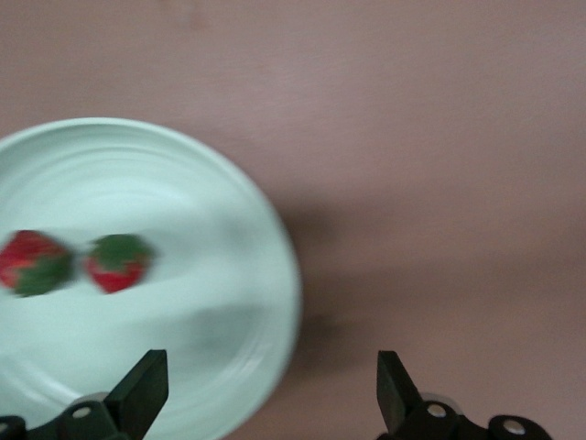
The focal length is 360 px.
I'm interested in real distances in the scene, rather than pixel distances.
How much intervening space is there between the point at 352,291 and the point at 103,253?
0.480 ft

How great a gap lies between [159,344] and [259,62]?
17.9 centimetres

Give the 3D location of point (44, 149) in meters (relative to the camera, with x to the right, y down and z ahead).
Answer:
(-0.131, -0.039, 0.184)

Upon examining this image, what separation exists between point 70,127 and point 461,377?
0.923 ft

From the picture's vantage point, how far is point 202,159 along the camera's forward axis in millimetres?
186

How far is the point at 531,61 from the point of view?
0.21m

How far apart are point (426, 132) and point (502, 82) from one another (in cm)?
5.5

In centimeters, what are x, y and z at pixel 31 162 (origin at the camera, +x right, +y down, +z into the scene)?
(-14.1, -3.3, 18.7)

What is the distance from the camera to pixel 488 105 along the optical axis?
0.702 feet

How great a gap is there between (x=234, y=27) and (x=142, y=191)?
10.6cm

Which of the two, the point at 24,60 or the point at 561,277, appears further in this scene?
the point at 561,277

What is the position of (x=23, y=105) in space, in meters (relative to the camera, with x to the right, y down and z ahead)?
(-0.153, -0.066, 0.197)

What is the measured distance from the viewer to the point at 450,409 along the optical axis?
0.340 ft

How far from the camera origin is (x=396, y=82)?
0.683 feet

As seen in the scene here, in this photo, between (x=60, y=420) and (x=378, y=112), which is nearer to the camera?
(x=60, y=420)

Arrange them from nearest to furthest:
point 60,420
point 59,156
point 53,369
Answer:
point 60,420 → point 59,156 → point 53,369

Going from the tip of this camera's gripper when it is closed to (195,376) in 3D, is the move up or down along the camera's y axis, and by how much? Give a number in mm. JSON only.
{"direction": "down", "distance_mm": 34}

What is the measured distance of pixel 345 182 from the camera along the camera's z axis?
0.707 feet

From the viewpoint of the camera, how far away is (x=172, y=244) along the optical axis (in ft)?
0.69

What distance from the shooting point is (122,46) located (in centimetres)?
19.5

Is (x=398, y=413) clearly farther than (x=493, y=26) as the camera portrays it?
No

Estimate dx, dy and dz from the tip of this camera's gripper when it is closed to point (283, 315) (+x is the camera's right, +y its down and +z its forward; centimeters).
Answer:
(0.3, -1.0, 3.7)

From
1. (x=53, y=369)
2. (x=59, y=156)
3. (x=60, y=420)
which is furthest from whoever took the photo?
(x=53, y=369)

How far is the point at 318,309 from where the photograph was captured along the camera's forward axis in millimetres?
227

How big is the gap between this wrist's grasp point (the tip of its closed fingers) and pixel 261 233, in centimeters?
6.6

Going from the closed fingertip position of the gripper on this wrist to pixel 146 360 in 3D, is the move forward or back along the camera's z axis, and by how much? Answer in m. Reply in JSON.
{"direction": "back", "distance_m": 0.028}

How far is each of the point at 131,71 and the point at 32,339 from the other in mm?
170
